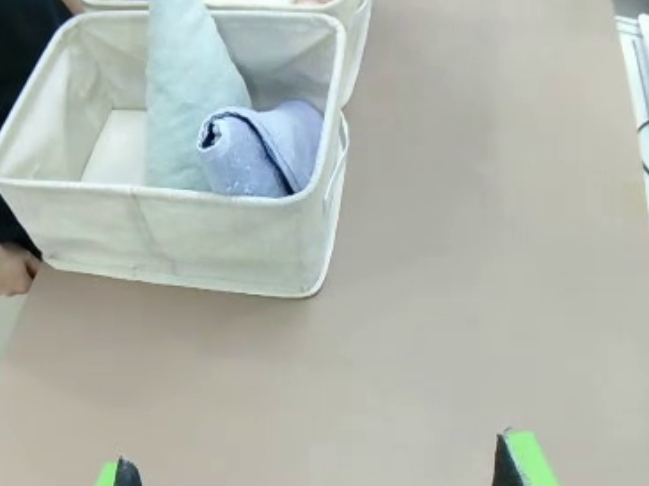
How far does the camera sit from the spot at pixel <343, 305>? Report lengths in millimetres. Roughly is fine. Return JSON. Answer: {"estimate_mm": 567}
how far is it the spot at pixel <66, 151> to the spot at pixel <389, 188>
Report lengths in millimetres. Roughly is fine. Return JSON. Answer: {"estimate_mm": 327}
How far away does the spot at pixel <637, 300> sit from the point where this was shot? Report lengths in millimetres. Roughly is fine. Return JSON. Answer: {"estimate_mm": 564}
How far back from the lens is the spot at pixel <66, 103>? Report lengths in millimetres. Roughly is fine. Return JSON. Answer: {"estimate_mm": 600}
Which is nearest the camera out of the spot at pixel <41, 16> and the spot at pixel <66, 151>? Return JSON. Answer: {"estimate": "spot at pixel <66, 151>"}
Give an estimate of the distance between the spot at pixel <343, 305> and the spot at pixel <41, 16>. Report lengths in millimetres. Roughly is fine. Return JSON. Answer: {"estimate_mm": 515}
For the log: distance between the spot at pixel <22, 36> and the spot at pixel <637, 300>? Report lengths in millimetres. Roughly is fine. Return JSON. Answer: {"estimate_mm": 726}
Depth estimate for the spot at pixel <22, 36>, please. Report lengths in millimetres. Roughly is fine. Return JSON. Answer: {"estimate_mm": 676}
